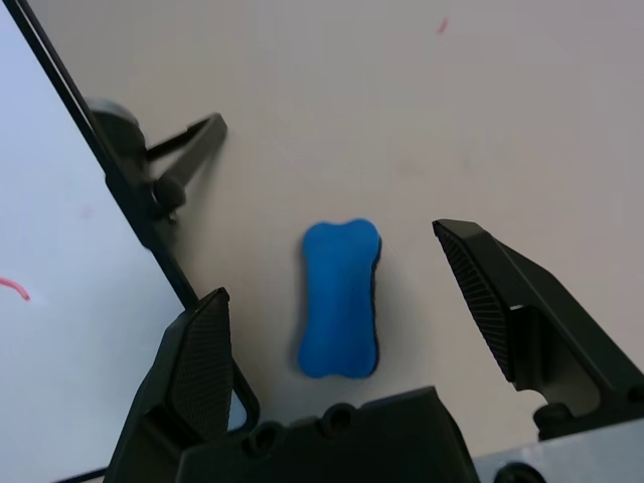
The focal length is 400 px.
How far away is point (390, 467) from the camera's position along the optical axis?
0.056 metres

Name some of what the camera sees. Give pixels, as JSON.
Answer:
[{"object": "eraser", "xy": [340, 299]}]

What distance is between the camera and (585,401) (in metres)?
0.065

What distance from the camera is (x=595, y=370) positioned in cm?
6.3

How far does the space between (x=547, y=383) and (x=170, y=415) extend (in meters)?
0.077

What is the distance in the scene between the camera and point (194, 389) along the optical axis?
0.306ft

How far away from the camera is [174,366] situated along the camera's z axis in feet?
0.292

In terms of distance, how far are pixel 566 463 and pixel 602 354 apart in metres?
0.021

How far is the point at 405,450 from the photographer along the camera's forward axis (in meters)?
0.058

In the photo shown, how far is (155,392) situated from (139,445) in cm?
1.0

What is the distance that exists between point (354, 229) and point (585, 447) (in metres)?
0.144

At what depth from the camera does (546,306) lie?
0.076 m

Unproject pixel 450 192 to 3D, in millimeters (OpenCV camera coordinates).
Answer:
(68, -25, 201)

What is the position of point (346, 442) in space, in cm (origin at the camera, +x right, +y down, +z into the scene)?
(0.5, 3.1, 6.1)

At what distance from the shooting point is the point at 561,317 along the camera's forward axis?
7.3 cm
